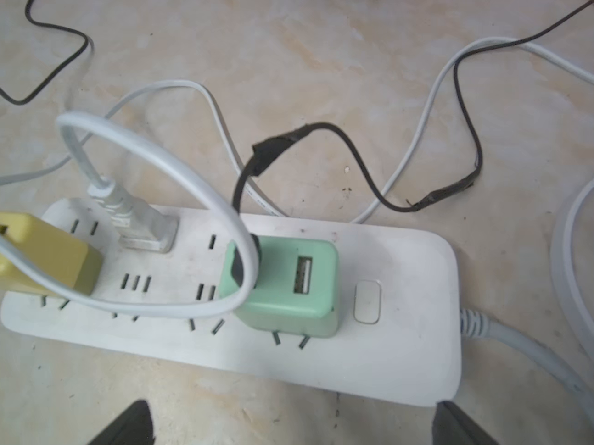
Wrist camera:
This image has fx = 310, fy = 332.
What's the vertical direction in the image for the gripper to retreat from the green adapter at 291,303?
down
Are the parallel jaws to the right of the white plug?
Yes
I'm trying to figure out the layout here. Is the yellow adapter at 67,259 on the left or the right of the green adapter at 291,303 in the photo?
left
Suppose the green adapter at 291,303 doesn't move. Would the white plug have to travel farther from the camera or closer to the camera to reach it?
closer
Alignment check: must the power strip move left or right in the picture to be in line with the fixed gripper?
left
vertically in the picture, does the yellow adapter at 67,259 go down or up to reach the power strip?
down
